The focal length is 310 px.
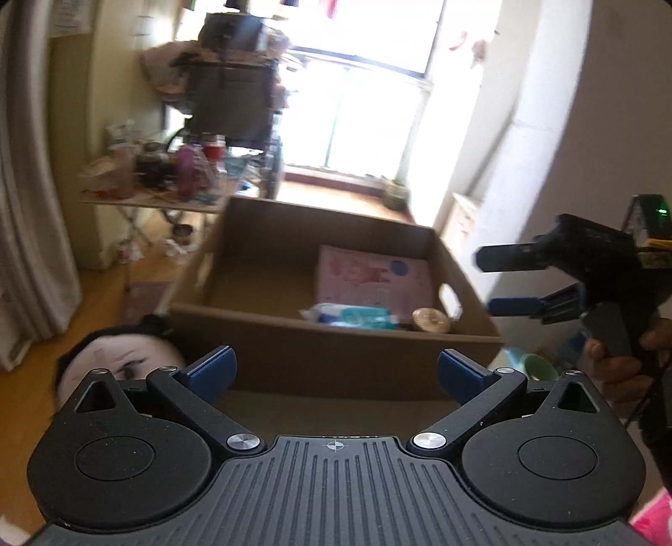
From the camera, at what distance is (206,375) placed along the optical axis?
4.21 inches

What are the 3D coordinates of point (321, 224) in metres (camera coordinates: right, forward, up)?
(-0.022, 0.487, 0.087)

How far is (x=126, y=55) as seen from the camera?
780 mm

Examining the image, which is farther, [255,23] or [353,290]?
[255,23]

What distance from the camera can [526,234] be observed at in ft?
2.545

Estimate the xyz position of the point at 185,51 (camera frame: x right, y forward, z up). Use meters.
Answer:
(-0.610, 0.939, 0.931)

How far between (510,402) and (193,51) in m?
1.437

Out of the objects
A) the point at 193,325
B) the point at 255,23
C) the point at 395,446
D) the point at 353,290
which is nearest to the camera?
the point at 395,446

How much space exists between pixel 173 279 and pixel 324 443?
48.35 inches

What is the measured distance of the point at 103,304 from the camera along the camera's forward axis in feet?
3.080

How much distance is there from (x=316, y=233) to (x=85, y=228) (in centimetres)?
103.5

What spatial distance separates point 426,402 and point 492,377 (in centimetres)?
30.0

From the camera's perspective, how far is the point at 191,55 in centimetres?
95.0

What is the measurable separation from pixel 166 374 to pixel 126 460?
0.144 ft

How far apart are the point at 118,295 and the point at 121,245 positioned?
24.3cm

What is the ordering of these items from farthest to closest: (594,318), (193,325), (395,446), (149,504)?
1. (193,325)
2. (594,318)
3. (395,446)
4. (149,504)

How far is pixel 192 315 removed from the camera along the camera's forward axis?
25.8 centimetres

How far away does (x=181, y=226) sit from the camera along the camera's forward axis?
1.337m

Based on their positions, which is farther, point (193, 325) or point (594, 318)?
point (193, 325)

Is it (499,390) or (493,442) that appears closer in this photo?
(493,442)

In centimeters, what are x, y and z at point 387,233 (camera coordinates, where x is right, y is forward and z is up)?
(8.2, 50.3, 7.5)

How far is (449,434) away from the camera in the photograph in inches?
2.56

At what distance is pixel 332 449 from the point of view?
60 millimetres
